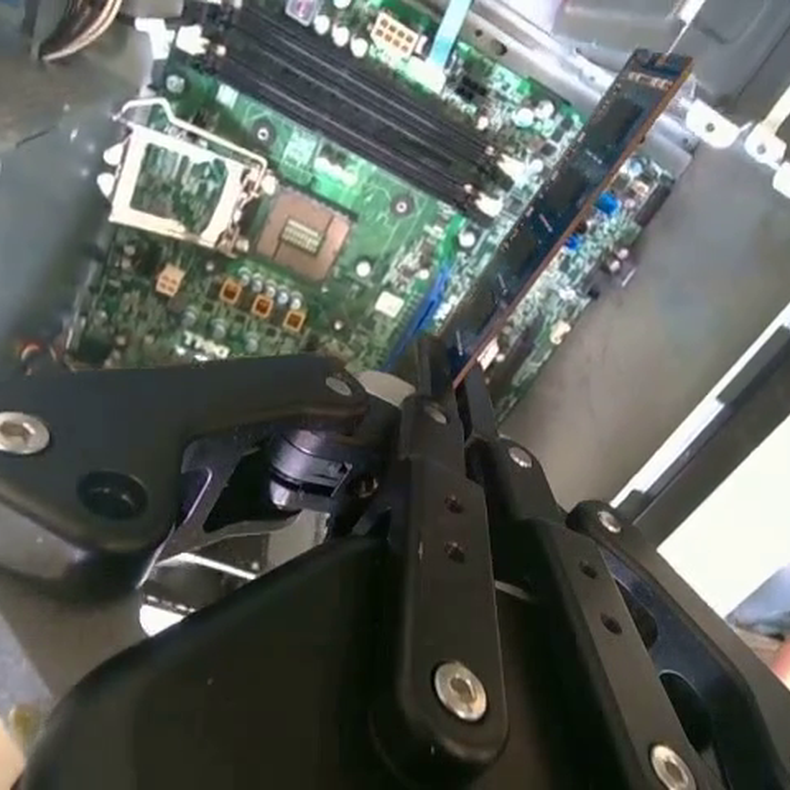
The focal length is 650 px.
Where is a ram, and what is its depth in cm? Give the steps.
Pixel: (566, 208)
Edge pixels: (461, 351), (668, 53)
Size in the image = sqrt((668 - 461)^2 + (351 - 53)^2) = 363 px
Real size ≈ 7.2 cm
Distance = focal length * real size / size in the image = 650 * 7.2 / 363 = 12.9 cm
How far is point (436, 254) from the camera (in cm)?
34.9
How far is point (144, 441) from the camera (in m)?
0.078
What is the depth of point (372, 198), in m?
0.332
